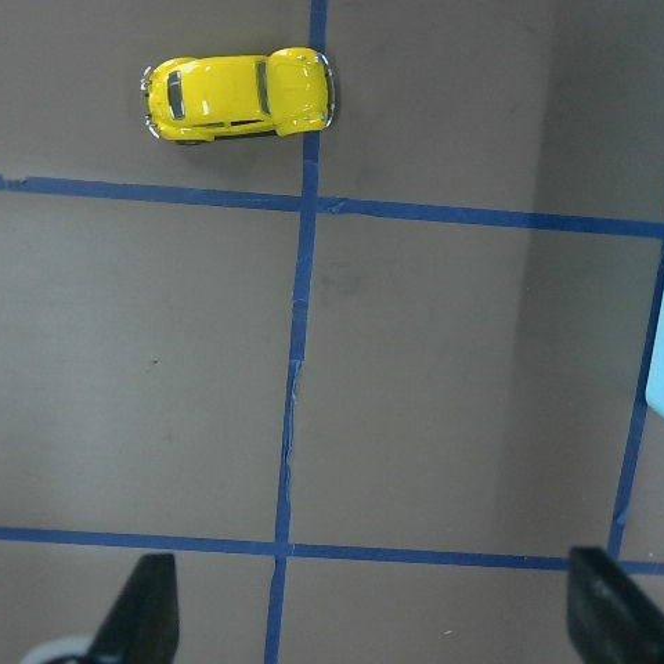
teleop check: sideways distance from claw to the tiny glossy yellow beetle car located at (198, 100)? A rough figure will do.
That's 8 cm left.
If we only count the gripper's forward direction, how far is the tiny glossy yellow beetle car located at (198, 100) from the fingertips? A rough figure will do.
That'd be 22 cm.
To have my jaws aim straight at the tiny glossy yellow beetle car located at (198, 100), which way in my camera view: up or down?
Move the hand up.
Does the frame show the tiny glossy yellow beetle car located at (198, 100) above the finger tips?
Yes.
